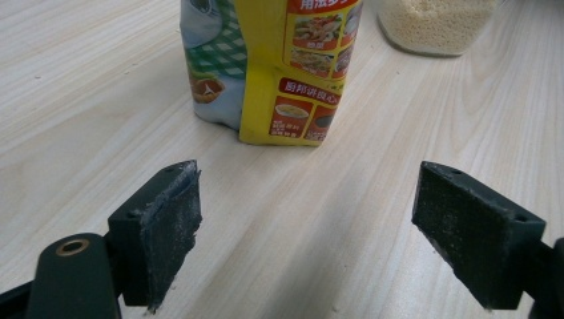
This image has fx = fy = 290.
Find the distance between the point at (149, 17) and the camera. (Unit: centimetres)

21.6cm.

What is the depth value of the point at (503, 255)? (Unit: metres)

0.063m.

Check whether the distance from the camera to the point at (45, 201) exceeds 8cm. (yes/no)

Yes.

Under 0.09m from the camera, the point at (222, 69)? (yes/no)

No.

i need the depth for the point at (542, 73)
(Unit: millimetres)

234mm.

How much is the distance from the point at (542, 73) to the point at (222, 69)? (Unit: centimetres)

26.3cm.

